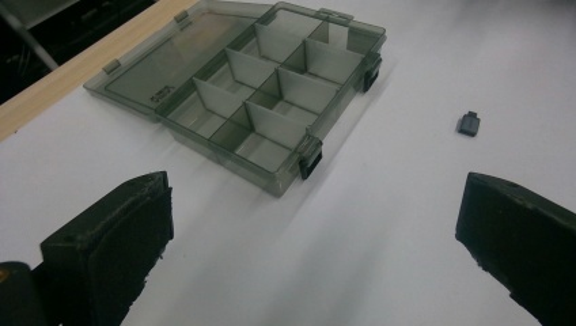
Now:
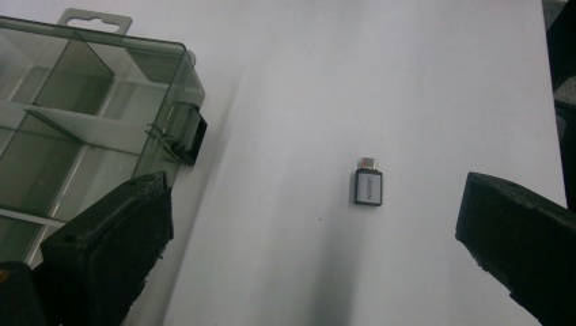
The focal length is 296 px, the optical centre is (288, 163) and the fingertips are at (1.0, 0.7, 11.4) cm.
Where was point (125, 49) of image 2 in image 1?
[348, 28]
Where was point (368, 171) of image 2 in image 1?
[471, 116]
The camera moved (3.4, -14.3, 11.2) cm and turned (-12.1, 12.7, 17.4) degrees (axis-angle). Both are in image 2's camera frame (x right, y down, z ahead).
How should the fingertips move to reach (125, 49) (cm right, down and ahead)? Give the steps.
Match in image 1: (348, 28)
Lens distortion: small
Without the rotation = (348, 28) rotated by (12.1, -12.7, -17.4) degrees = (227, -59)
Disparity in y = -59 - 49 = -108 px
Pixels from centre = -59 - 163 = -222 px
Depth = (focal length * move down - pixels from centre * move ahead) / disparity = (296 * (-14.3) - (-222) * 11.2) / (-108) = (-4232.8 - (-2486.4)) / (-108) = -1746.4 / (-108) = 16.2 cm
Right of the camera = (x - centre x) * depth / focal length = (125 - 288) * 16.2 / 296 = -8.9 cm
Down from the camera = (y - centre y) * depth / focal length = (49 - 163) * 16.2 / 296 = -6.2 cm
Offset = (right, down, depth) - fingertips = (-8.9, -6.2, 16.2) - (1.0, 0.7, 11.4) = (-9.9, -6.9, 4.8) cm
Would closing now pinch that exact spot? no
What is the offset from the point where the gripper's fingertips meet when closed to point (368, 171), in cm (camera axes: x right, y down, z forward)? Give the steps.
Match in image 1: (471, 116)
Lens distortion: small
Without the rotation = (471, 116) rotated by (12.1, -12.7, -17.4) degrees = (370, 15)
Disparity in y = 15 - 171 = -156 px
Pixels from centre = 15 - 163 = -148 px
Depth = (focal length * move down - pixels from centre * move ahead) / disparity = (296 * (-14.3) - (-148) * 11.2) / (-156) = (-4232.8 - (-1657.6)) / (-156) = -2575.2 / (-156) = 16.5 cm
Right of the camera = (x - centre x) * depth / focal length = (368 - 288) * 16.5 / 296 = 4.5 cm
Down from the camera = (y - centre y) * depth / focal length = (171 - 163) * 16.5 / 296 = 0.4 cm
Offset = (right, down, depth) - fingertips = (4.5, 0.4, 16.5) - (1.0, 0.7, 11.4) = (3.5, -0.3, 5.1) cm
Would closing now pinch that exact spot? no
